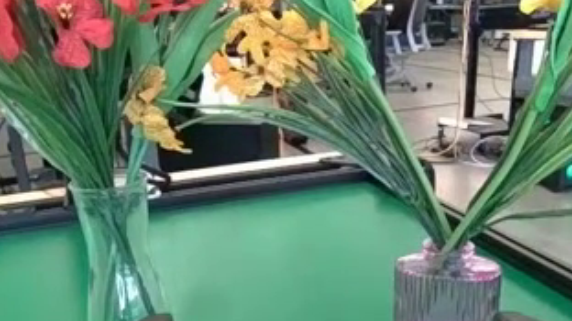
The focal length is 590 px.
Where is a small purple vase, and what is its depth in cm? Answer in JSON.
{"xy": [444, 283], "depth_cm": 38.0}
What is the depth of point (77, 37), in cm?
28.4
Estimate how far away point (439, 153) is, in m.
3.903
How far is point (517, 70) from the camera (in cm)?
389.0
